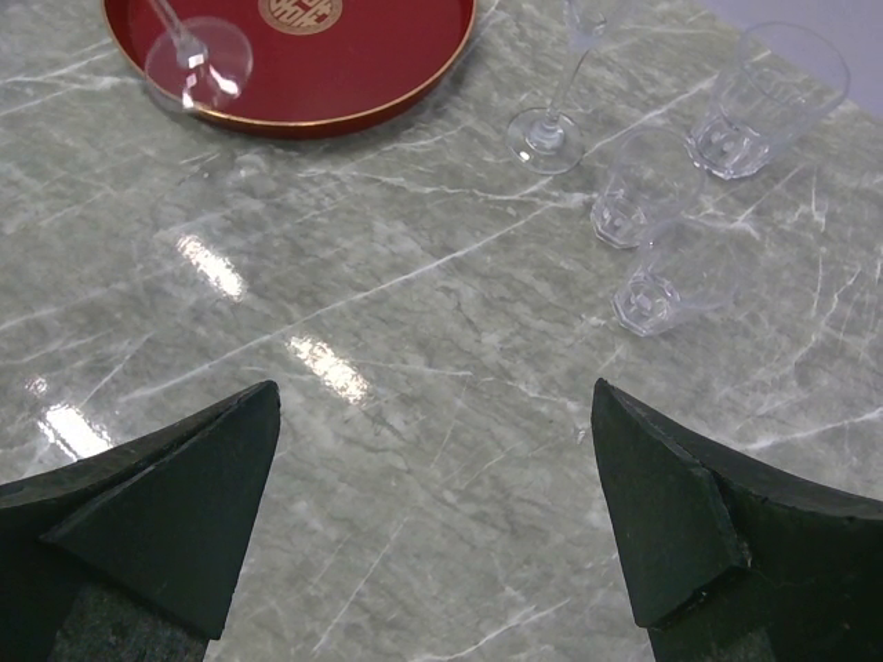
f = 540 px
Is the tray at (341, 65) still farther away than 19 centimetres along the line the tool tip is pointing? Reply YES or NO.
YES.
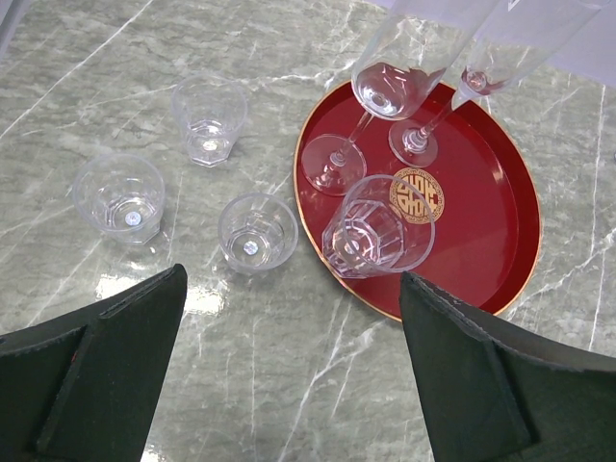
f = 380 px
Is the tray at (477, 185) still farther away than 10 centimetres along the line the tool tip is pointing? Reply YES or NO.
YES.
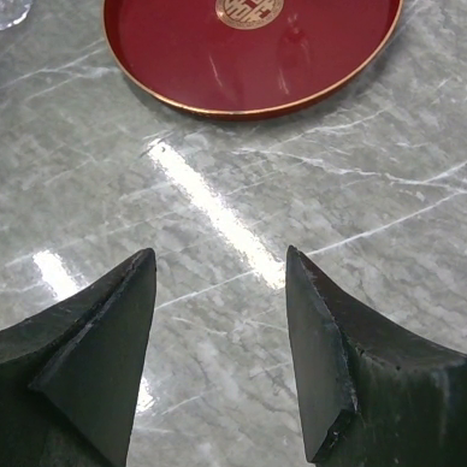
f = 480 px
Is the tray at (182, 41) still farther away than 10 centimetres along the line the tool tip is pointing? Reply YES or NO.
YES.
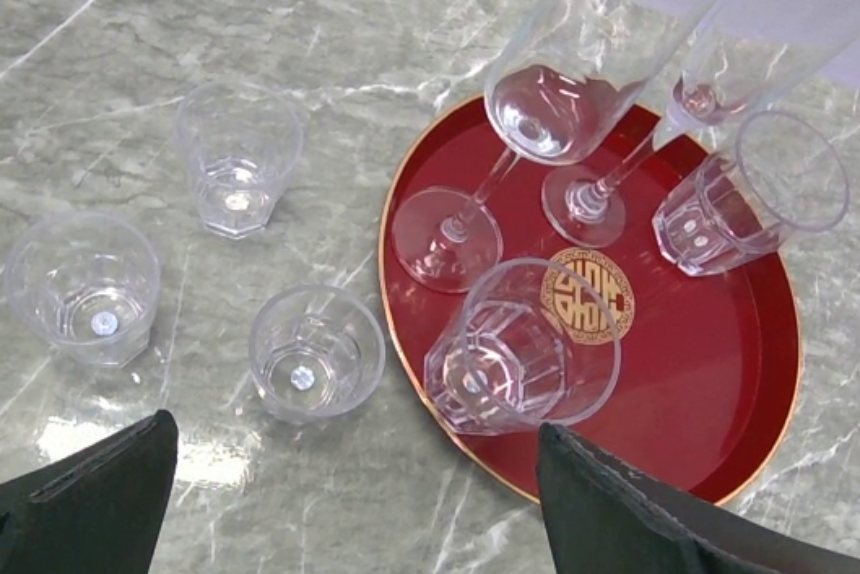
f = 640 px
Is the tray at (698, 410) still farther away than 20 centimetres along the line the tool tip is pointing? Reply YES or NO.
NO.
